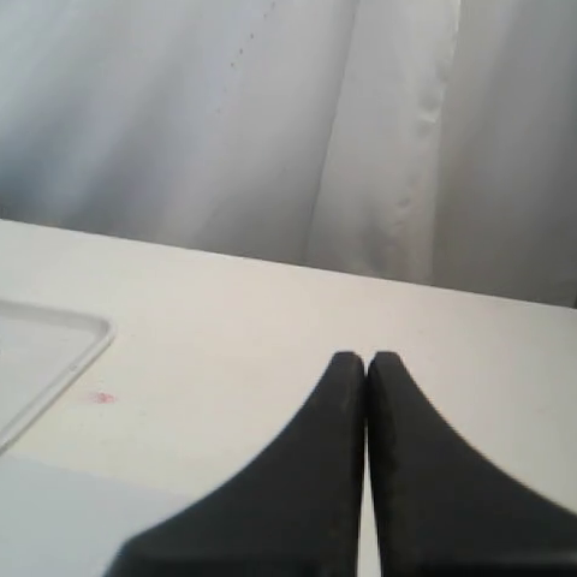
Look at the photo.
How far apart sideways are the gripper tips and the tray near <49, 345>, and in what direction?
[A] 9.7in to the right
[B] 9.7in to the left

[B]

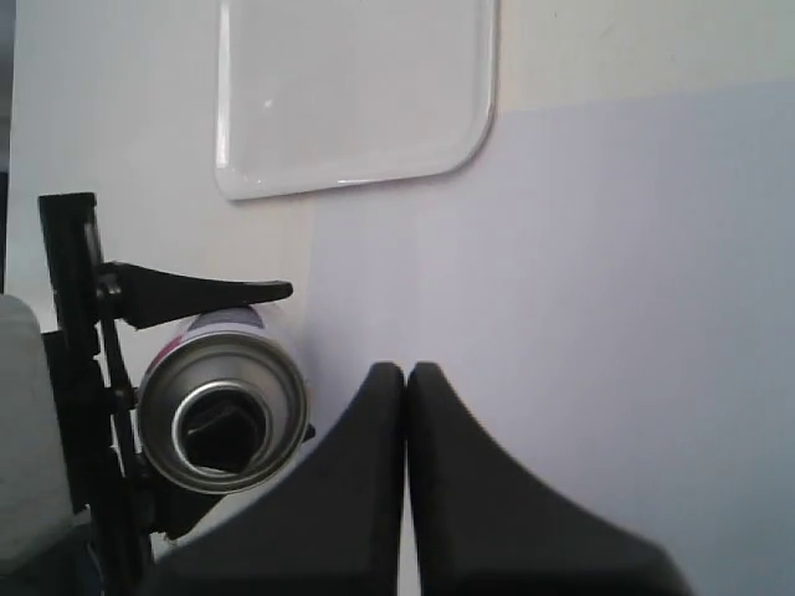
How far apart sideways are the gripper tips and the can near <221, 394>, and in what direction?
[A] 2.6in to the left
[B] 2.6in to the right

[A]

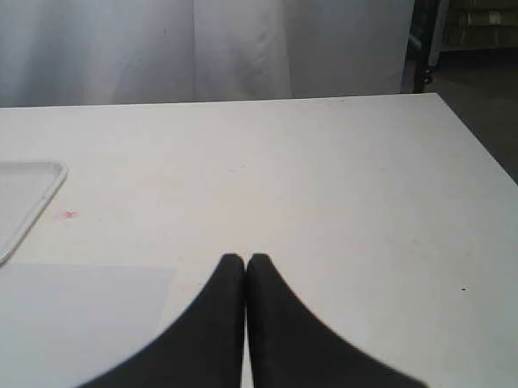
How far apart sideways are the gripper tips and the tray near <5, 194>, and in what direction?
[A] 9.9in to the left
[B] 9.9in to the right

[A]

